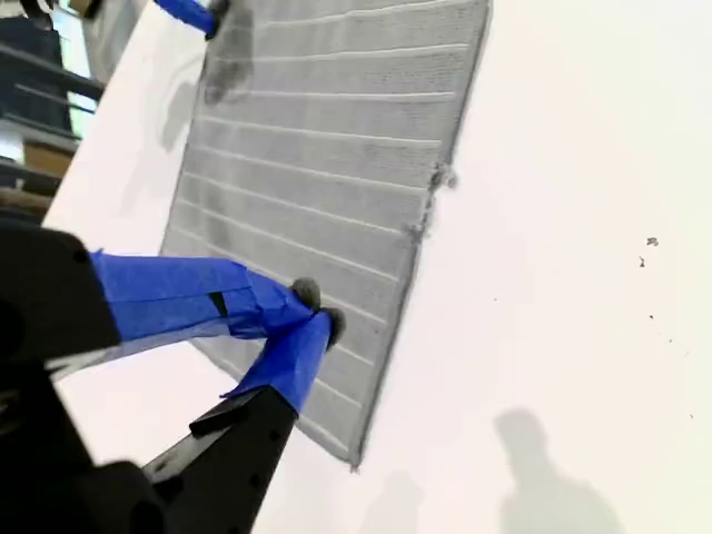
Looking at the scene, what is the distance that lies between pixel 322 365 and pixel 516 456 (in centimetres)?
12.8

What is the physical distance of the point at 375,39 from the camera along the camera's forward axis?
0.329m

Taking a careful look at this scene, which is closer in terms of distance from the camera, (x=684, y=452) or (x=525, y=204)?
(x=684, y=452)

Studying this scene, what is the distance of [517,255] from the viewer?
0.774 feet

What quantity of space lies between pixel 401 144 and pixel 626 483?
0.202 meters

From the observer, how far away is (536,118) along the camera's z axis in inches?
9.55

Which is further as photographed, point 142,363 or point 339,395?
point 142,363

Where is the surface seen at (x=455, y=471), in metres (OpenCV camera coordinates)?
(0.045, 0.096, 0.237)

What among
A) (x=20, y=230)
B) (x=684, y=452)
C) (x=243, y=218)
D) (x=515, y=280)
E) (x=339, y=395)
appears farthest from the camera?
(x=243, y=218)

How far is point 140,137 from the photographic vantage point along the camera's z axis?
0.594 metres

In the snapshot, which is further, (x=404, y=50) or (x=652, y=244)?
(x=404, y=50)

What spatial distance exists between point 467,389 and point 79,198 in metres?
0.665

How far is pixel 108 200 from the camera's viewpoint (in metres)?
0.629

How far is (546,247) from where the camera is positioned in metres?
0.228

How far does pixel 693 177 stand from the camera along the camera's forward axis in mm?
194

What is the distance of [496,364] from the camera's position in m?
0.233

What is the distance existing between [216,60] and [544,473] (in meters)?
0.448

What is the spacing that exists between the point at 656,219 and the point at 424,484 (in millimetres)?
158

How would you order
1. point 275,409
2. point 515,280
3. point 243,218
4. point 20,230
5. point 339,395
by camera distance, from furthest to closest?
point 243,218 > point 339,395 > point 515,280 > point 275,409 > point 20,230

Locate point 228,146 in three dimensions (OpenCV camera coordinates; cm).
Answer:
(-11.4, -10.4, 43.5)

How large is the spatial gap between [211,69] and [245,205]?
6.89 inches

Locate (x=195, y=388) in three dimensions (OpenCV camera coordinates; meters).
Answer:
(-0.126, 0.093, 0.385)

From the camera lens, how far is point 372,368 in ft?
0.917
